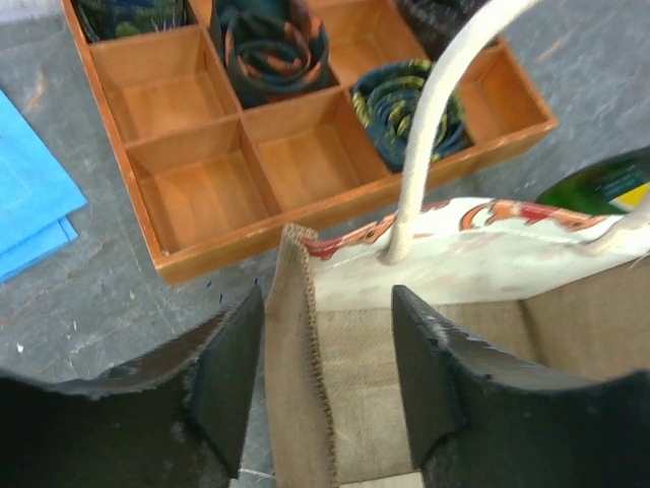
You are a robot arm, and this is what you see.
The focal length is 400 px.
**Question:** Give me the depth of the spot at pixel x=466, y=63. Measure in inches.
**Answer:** 4.8

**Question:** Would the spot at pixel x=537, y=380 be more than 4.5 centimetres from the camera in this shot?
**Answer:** Yes

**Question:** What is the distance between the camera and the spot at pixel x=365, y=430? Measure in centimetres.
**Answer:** 27.3

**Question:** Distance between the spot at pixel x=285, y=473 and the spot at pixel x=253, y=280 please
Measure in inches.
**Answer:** 5.1

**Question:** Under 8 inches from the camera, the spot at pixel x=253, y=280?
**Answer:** No

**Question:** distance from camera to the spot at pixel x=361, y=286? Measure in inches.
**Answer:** 9.8

